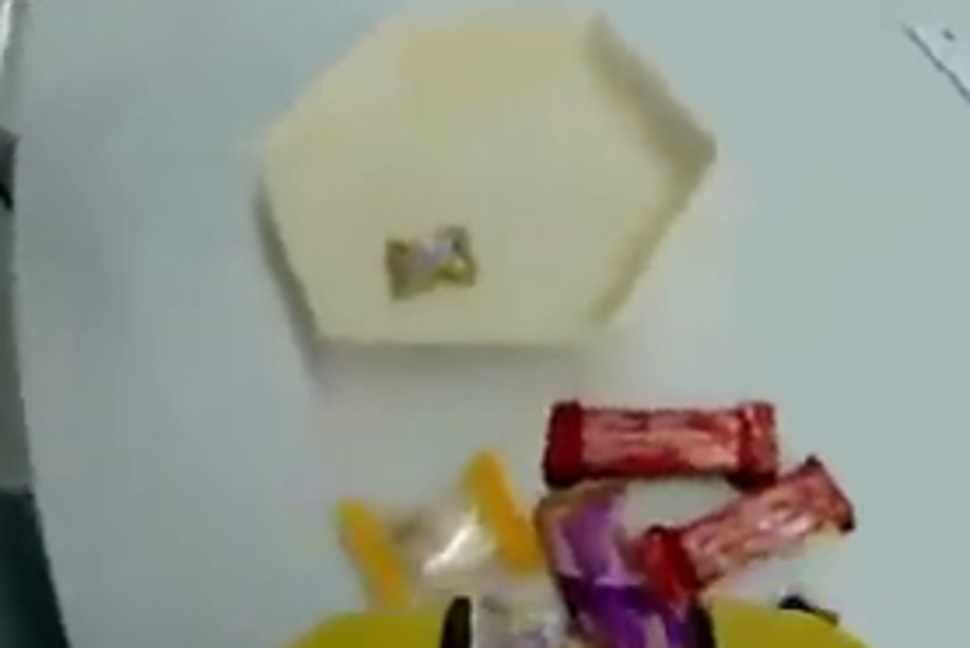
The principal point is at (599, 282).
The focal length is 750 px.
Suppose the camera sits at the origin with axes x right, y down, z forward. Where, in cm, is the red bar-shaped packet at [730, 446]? (6.1, 6.9, 29.8)
